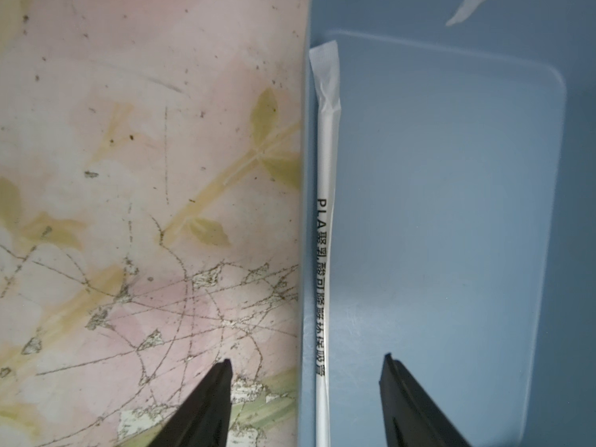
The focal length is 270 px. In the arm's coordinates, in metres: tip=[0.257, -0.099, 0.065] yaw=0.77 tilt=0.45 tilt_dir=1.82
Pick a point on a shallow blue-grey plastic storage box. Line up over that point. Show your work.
Shallow blue-grey plastic storage box: at (501, 112)
Spot straight below the gripper: (286, 319)
Error right in the image ≈ 0.128 m
Error up in the image ≈ 0.109 m
Image right, in the arm's axes = (cos(yaw), sin(yaw)) = (cos(0.77), sin(0.77)) = (0.718, 0.696)
Image up, in the arm's axes = (-sin(yaw), cos(yaw)) = (-0.696, 0.718)
Move = error right × image right + error up × image up = 0.128 × (0.718, 0.696) + 0.109 × (-0.696, 0.718) = (0.016, 0.167) m
Target = tip + move = (0.257, -0.099) + (0.016, 0.167) = (0.273, 0.068) m
Length of the move = √(0.016² + 0.167²) = 0.168 m
Lined up before the move (within 0.02 m)? 0.168 ≥ 0.02, so no
